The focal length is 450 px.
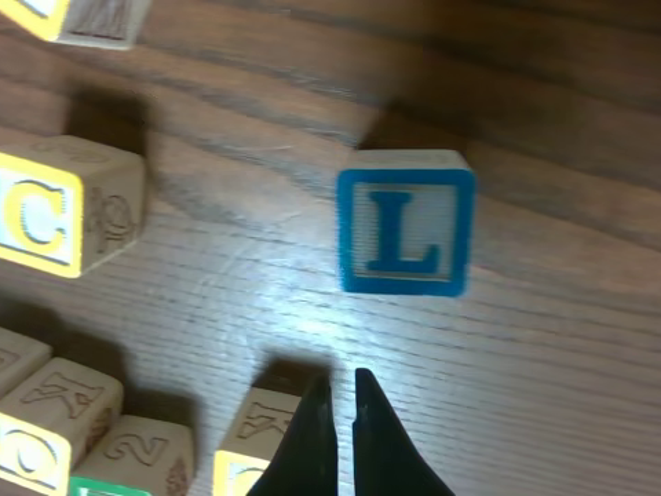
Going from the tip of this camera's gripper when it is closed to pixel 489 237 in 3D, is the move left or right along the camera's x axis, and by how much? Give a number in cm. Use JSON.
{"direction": "right", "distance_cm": 4.6}

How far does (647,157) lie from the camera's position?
4.51 inches

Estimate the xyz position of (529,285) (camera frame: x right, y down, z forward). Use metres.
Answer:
(0.059, 0.011, 0.131)

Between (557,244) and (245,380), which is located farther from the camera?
(245,380)

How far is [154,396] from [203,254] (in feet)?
0.212

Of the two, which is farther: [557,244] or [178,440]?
[178,440]

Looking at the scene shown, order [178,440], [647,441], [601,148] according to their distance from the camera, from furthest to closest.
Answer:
[178,440] → [647,441] → [601,148]

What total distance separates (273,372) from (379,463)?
101 millimetres

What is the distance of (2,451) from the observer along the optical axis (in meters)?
0.148

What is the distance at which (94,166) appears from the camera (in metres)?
0.118

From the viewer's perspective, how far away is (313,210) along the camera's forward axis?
0.439 feet

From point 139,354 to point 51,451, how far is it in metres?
0.039

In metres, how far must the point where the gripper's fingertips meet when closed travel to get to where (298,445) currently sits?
0.031

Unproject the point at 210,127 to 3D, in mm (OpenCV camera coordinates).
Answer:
(-35, -35, 130)

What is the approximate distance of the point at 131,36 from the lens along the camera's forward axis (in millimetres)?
122

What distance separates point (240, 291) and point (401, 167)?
7.5 centimetres

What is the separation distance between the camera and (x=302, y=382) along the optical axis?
0.512 ft

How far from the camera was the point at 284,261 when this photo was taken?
14.1 centimetres

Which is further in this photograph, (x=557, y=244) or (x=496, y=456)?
(x=496, y=456)

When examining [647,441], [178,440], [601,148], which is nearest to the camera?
[601,148]

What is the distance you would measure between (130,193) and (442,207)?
9.2 cm

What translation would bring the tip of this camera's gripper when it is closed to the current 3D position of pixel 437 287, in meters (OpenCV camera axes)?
(0.025, -0.025, 0.008)

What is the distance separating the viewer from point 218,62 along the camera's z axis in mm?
124

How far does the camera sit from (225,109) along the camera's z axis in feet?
0.420

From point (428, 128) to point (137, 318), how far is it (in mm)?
117

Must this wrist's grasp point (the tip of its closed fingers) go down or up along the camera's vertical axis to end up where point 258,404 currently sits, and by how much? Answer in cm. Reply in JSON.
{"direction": "down", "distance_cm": 1.9}

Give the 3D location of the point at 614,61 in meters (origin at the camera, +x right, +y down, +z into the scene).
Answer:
(0.070, -0.046, 0.109)
